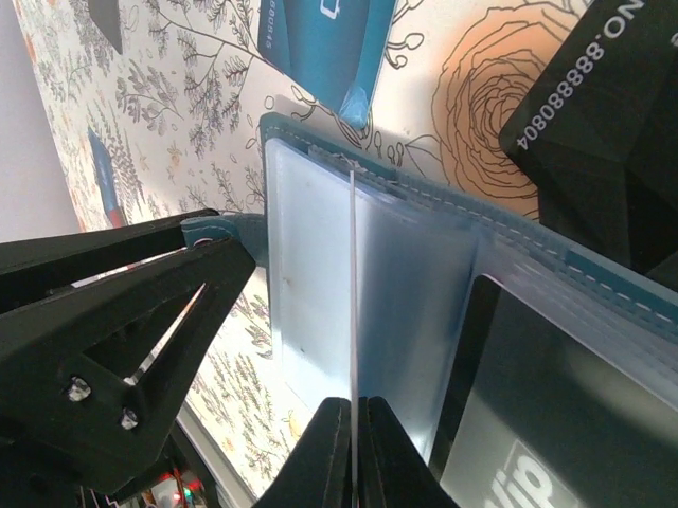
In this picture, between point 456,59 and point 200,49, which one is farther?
point 200,49

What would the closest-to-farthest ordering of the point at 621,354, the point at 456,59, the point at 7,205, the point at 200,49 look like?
1. the point at 621,354
2. the point at 456,59
3. the point at 200,49
4. the point at 7,205

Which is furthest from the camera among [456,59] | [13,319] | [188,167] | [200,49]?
[188,167]

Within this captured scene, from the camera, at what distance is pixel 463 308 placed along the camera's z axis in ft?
0.311

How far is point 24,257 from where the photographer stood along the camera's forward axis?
0.477 feet

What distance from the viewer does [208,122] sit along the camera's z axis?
0.191m

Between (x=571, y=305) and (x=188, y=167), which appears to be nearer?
(x=571, y=305)

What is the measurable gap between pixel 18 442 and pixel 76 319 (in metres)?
0.033

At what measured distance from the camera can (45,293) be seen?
5.84 inches

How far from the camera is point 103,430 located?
0.444ft

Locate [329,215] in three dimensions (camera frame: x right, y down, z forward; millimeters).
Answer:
(-2, -10, 113)

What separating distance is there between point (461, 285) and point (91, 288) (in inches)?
3.97

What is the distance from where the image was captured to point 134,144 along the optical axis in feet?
0.940

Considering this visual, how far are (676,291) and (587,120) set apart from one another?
0.099 feet

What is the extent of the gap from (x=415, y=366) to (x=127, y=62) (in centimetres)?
23.8

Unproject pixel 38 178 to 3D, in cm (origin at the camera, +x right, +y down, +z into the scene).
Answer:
(-37.7, -9.5, 57.8)

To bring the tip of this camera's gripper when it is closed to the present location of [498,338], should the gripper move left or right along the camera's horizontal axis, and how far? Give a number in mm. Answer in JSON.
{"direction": "right", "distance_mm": 26}

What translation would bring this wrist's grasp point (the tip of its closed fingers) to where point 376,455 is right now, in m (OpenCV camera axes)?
(0.001, -0.005, -0.028)

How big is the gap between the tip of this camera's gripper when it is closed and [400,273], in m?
0.032

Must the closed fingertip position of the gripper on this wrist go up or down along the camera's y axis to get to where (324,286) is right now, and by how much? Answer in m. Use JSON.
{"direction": "up", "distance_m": 0.026}

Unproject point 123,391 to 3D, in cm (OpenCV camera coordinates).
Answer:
(-6.8, 4.3, 14.5)

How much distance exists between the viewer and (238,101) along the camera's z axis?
16.4 centimetres

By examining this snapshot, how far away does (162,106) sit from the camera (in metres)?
0.229

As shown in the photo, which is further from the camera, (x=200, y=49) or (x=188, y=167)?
(x=188, y=167)

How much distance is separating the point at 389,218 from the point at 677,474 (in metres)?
0.064

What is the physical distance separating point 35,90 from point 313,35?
22.33 inches

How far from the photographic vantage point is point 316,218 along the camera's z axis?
0.118 metres
